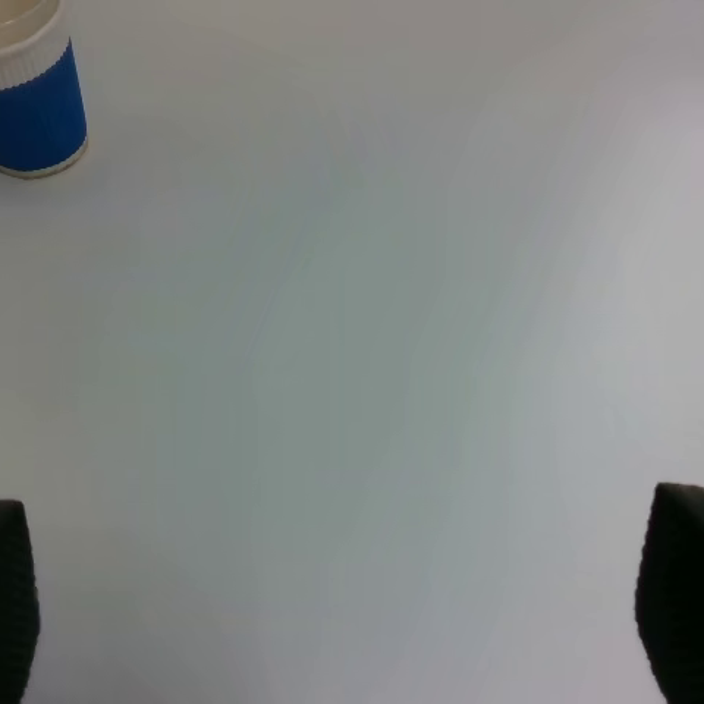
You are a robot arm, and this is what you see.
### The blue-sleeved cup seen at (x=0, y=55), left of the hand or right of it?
left

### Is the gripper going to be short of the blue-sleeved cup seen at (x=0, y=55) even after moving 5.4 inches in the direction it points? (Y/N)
Y

